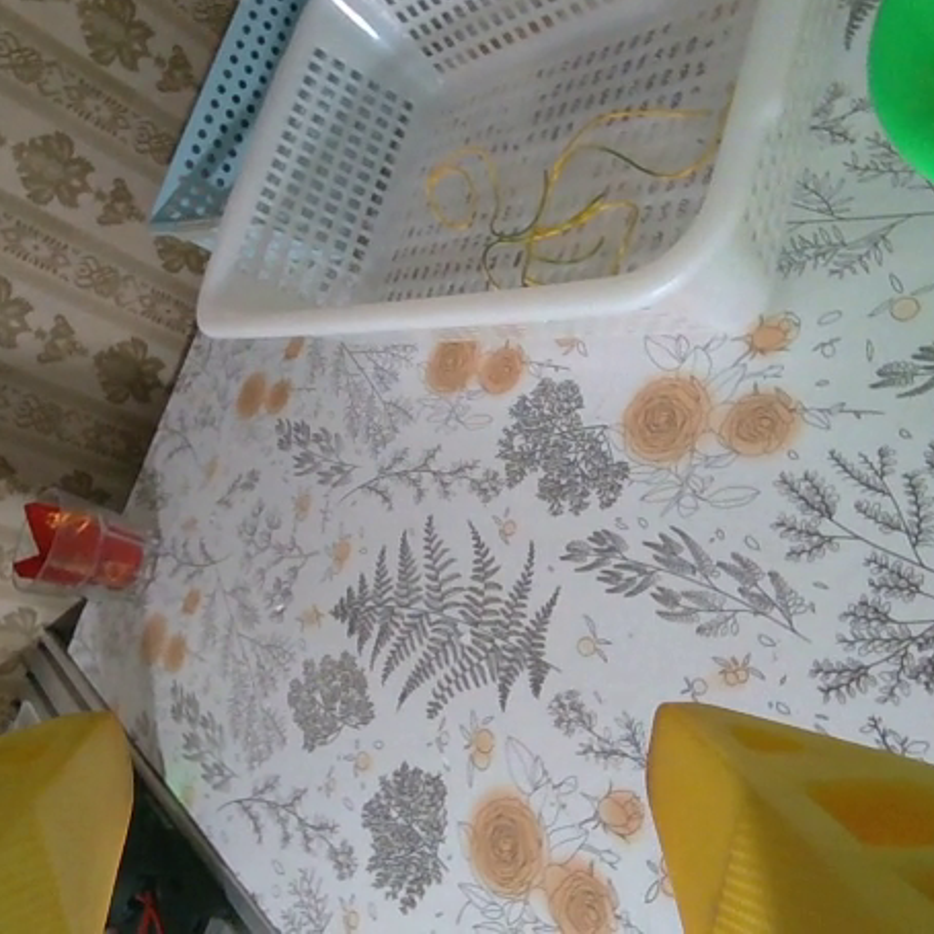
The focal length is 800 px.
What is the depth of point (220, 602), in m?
0.562
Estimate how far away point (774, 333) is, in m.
0.324
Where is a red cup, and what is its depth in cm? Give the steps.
Position in the image: (83, 551)
Endpoints: (75, 590), (93, 506)
Size in pixels = sqrt((93 - 75)**2 + (590 - 506)**2) = 86 px
Physical size ~ 6.6 cm
Distance = focal length * physical size / size in pixels = 800 * 6.6 / 86 = 61.4 cm
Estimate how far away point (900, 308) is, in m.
0.291
